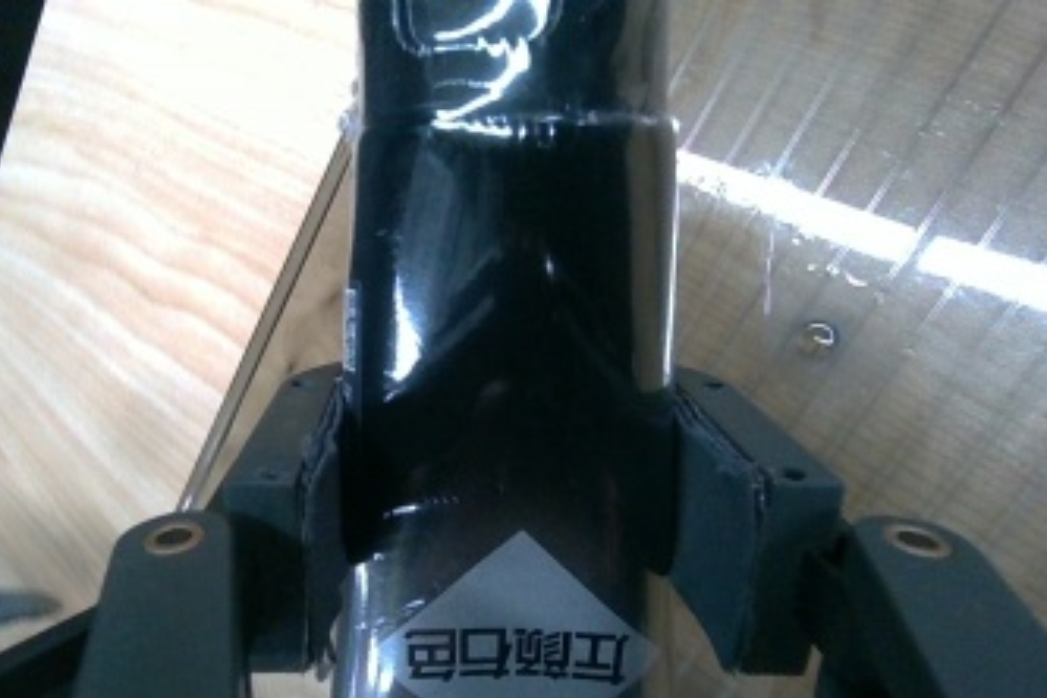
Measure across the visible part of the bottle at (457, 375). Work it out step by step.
True size ~ 4.0 cm
Endpoints: (343, 374), (667, 379)
Size in the image = sqrt((667 - 343)**2 + (379 - 374)**2) = 324 px
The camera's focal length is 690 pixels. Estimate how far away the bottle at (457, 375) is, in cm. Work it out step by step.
Distance from the camera = focal length * true size / size in the image = 690 * 4.0 / 324 = 8.5 cm
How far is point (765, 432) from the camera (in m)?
0.08
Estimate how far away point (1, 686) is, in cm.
5.9
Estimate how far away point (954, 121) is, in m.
0.14
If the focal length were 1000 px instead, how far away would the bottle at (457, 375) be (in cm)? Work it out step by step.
Distance from the camera = focal length * true size / size in the image = 1000 * 4.0 / 324 = 12.3 cm
